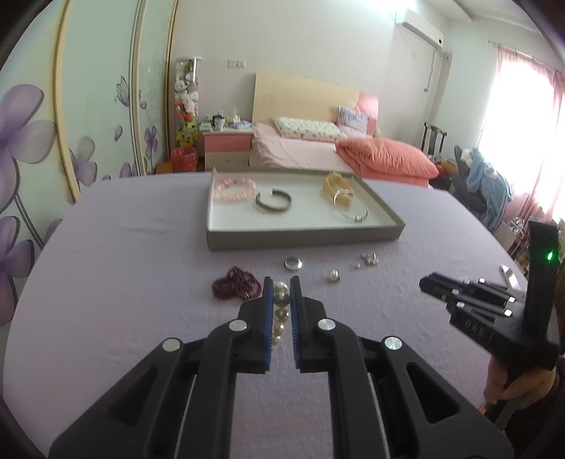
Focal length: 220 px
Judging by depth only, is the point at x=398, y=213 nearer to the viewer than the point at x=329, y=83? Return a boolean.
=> True
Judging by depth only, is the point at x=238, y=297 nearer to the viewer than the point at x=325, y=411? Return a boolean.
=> False
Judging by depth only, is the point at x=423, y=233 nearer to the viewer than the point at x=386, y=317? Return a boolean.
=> False
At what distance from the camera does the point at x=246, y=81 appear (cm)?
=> 178.0
